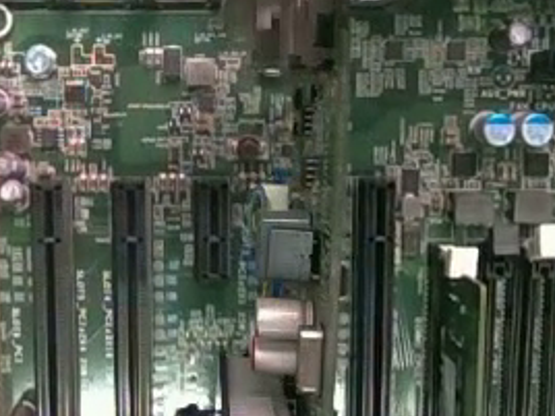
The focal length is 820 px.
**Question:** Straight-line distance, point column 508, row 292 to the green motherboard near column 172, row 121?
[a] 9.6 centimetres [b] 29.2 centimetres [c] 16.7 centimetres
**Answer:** [a] 9.6 centimetres

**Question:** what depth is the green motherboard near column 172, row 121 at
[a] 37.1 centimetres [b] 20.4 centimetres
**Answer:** [b] 20.4 centimetres

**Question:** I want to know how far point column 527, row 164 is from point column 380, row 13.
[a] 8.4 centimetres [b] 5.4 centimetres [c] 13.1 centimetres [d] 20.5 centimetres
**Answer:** [b] 5.4 centimetres

